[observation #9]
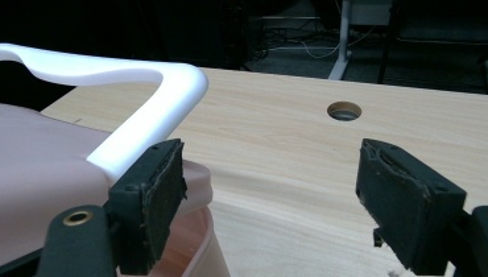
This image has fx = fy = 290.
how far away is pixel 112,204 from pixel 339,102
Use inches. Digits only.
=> 16.9
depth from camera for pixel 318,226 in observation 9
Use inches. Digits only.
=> 11.7
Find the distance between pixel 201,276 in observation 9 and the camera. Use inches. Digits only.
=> 6.4
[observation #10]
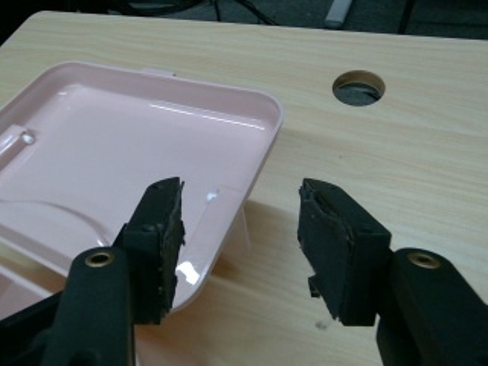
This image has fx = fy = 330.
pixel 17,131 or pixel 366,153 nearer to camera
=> pixel 17,131
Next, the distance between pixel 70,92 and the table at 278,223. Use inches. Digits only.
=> 8.5
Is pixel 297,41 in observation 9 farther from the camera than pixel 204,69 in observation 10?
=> yes
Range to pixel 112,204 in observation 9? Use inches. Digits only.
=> 2.5
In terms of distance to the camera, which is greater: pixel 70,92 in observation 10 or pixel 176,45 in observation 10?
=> pixel 176,45 in observation 10
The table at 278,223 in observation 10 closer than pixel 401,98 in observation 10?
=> yes
